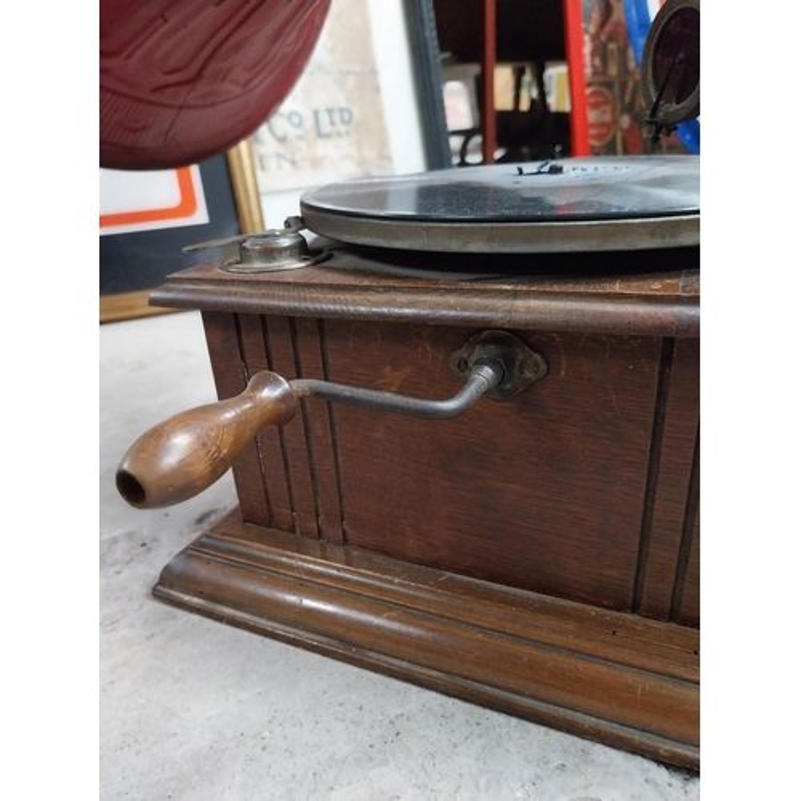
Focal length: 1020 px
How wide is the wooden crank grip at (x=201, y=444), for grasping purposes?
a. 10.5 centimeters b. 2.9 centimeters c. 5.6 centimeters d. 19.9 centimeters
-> b
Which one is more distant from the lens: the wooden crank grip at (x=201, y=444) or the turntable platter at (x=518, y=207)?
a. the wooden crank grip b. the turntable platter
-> b
